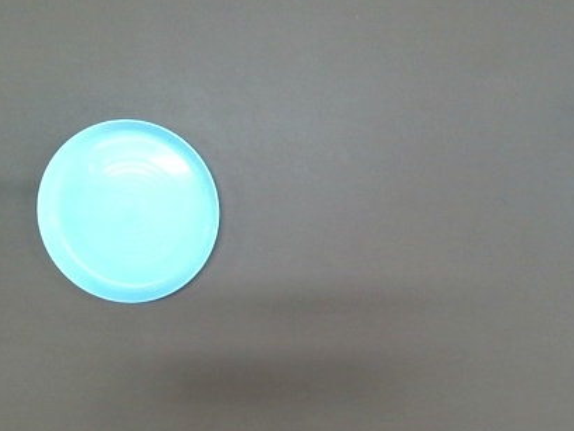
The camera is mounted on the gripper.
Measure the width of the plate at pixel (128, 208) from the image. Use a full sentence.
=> The plate at pixel (128, 208) is roughly 18.6 cm across.
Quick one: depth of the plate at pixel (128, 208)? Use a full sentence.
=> Along the camera's viewing axis, the plate at pixel (128, 208) is 56.6 cm out.
